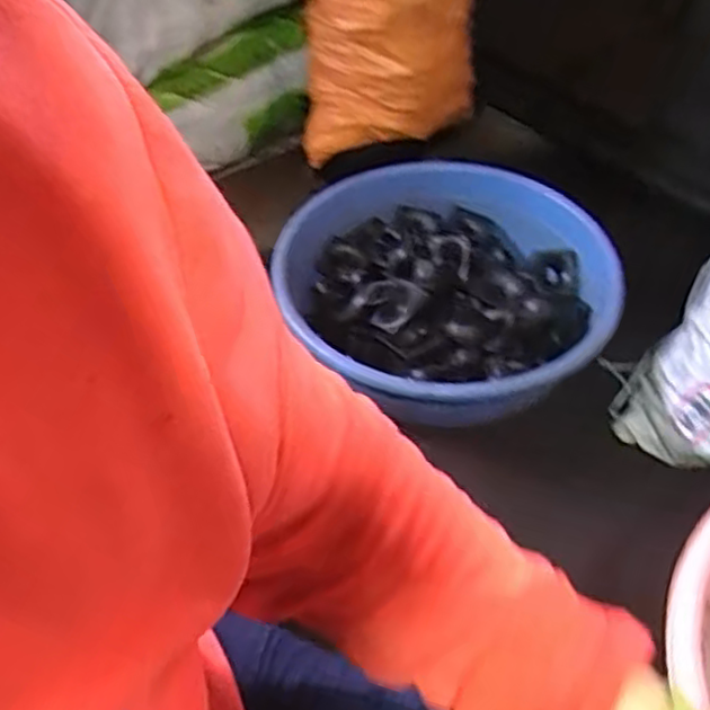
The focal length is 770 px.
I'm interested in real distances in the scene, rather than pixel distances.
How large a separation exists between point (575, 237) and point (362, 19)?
2.022 feet

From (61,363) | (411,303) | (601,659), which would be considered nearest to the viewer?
(61,363)

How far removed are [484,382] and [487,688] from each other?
36.78 inches

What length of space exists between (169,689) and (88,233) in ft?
0.366

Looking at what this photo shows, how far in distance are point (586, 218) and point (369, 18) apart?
0.596 meters

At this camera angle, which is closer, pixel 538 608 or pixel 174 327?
pixel 174 327

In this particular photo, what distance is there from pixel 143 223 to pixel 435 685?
25.5cm

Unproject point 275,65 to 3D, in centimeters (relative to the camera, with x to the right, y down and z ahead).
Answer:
(-20.1, -73.9, 200.4)

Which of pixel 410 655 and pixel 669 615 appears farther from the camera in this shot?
pixel 669 615

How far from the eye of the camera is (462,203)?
165.0cm

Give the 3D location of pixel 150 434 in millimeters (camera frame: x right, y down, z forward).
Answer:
(-46, 18, 176)

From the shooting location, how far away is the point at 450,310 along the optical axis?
1.359m

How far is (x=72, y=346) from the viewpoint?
0.161 metres

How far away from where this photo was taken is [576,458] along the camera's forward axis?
4.679 ft

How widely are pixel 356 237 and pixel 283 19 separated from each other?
609 millimetres

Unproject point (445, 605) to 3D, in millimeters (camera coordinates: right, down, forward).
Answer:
(40, 111, 336)

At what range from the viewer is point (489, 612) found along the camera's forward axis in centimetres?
33.2

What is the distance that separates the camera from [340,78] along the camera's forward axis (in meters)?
1.613

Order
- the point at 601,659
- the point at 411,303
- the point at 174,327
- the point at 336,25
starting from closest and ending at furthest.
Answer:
the point at 174,327 → the point at 601,659 → the point at 411,303 → the point at 336,25

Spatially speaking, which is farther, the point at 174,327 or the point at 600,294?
the point at 600,294

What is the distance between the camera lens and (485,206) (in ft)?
5.358

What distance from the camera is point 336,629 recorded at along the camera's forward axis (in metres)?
0.361

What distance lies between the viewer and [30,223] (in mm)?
153
